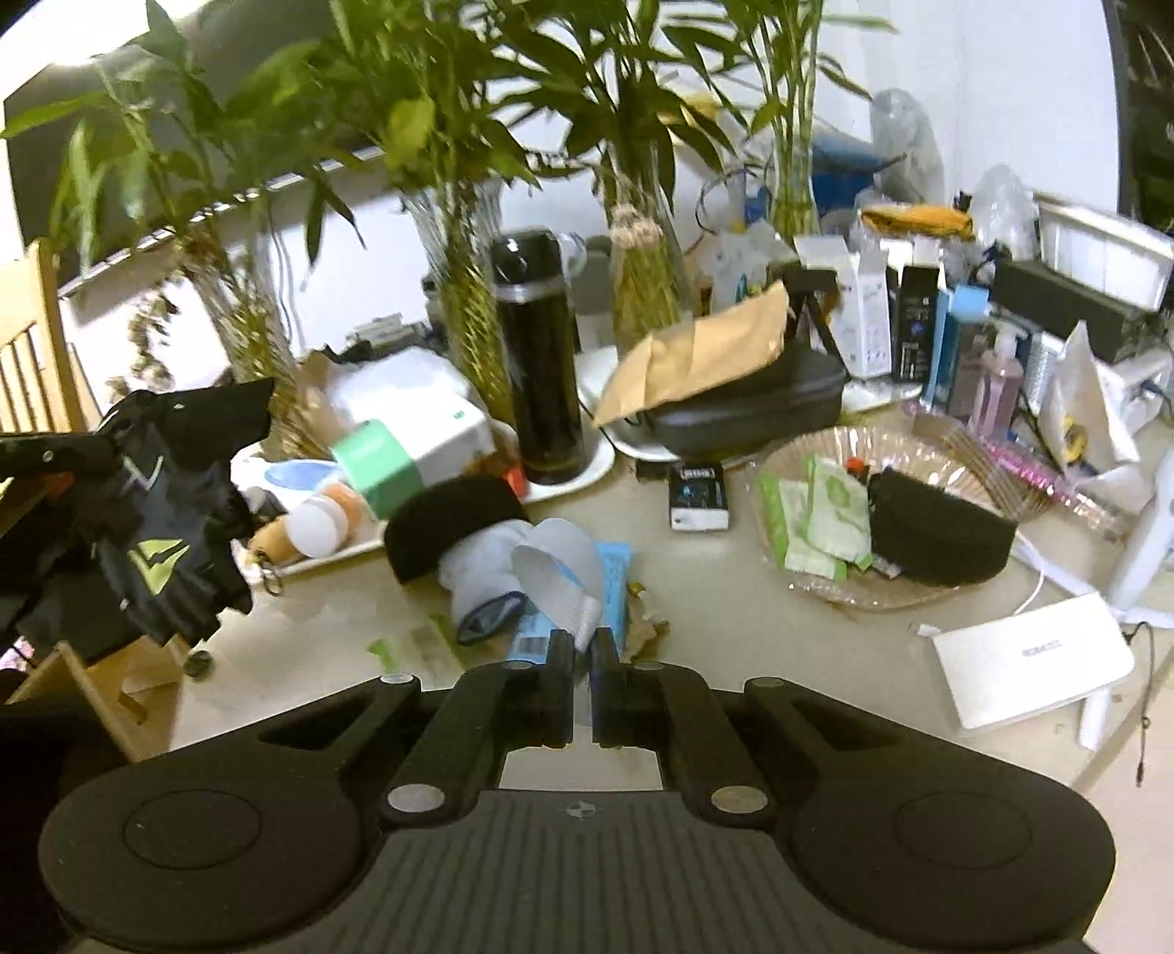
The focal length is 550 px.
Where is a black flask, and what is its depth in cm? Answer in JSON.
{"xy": [540, 353], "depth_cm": 44.5}
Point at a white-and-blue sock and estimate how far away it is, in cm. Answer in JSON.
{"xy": [478, 588], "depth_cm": 36.7}
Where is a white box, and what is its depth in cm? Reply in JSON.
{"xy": [1028, 661], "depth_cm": 25.4}
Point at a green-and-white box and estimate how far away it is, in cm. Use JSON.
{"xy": [397, 456], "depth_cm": 43.9}
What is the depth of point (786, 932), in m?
0.037
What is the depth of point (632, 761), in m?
0.293
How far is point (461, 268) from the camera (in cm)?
50.6
